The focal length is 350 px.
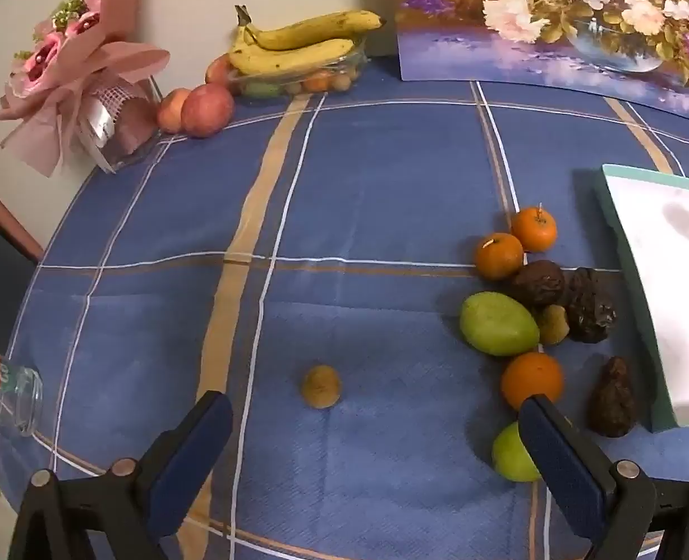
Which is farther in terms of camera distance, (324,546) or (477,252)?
(477,252)

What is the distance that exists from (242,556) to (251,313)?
178 millimetres

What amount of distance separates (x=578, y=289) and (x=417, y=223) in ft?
0.44

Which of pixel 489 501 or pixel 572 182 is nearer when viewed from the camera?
pixel 489 501

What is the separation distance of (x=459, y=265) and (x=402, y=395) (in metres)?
0.10

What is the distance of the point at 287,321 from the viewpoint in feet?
0.81

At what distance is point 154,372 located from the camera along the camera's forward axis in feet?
0.81

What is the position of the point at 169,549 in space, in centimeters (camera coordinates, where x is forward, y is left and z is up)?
(16.9, 13.3, -19.2)

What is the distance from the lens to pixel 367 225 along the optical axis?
0.28m

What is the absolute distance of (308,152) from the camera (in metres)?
0.34

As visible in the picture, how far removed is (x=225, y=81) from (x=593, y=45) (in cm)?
50.3

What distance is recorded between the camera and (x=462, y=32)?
329mm

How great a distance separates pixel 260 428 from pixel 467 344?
148 millimetres

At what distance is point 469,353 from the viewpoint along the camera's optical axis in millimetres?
208

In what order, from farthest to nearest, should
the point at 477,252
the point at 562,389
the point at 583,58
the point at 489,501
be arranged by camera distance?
1. the point at 583,58
2. the point at 477,252
3. the point at 562,389
4. the point at 489,501

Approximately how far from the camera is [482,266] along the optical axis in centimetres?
22.1

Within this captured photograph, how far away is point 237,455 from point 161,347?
116 millimetres

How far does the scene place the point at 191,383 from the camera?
23.5cm

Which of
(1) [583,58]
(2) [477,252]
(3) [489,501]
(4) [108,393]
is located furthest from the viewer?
(1) [583,58]

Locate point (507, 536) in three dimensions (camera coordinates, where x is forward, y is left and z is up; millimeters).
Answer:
(143, -92, -150)

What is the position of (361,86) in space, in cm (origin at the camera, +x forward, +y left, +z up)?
(40.3, -1.7, 25.6)

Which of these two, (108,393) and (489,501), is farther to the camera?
(108,393)

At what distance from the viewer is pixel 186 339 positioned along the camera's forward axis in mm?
256
